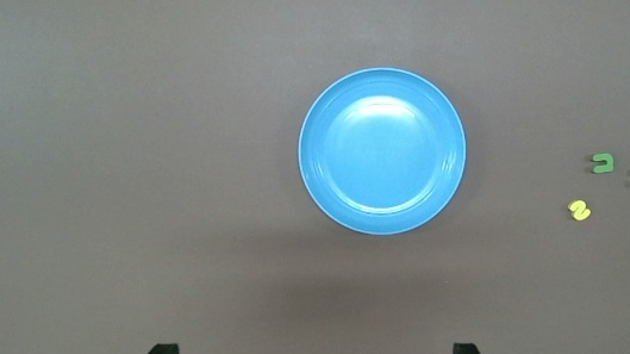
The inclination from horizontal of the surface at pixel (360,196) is 3 degrees.
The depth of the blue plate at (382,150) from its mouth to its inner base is 18 mm.
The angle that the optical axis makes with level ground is 82 degrees.
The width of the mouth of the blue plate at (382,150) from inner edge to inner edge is 184 mm.
